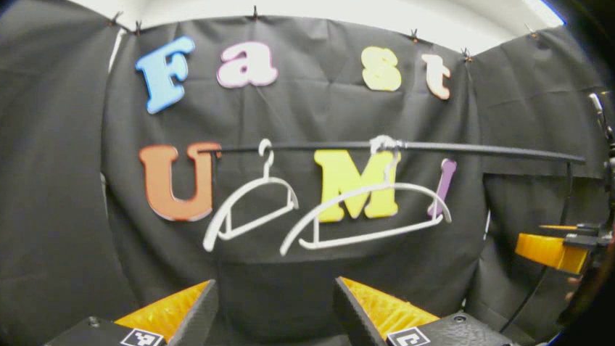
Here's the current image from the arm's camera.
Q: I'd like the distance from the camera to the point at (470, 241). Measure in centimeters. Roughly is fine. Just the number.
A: 85
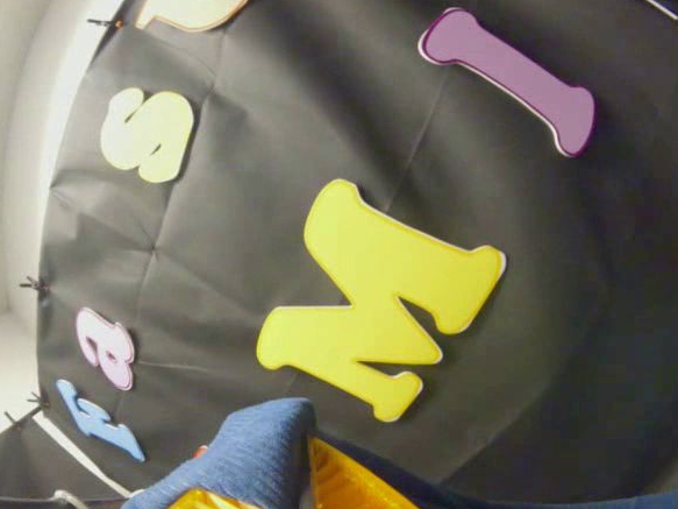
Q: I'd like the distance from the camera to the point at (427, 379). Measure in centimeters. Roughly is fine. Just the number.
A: 53
